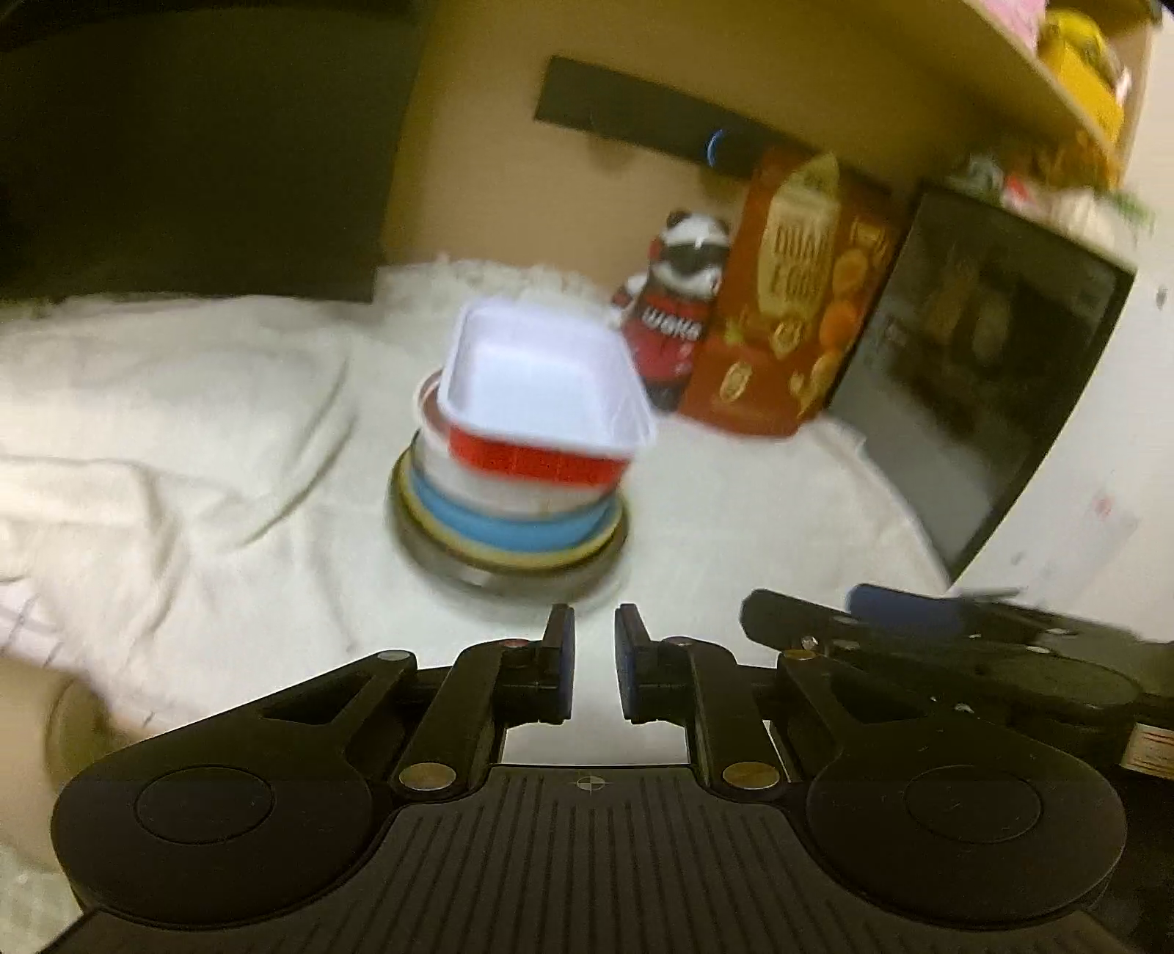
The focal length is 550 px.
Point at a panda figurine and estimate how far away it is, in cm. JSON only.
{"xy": [679, 309], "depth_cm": 58.9}
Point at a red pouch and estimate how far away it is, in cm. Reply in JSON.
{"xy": [800, 293], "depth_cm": 56.7}
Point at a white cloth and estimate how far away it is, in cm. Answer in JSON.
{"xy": [183, 456], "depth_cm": 37.3}
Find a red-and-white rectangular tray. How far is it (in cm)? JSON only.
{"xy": [542, 388], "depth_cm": 37.5}
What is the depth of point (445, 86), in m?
0.498
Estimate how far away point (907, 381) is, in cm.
61.5
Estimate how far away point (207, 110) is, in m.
0.349
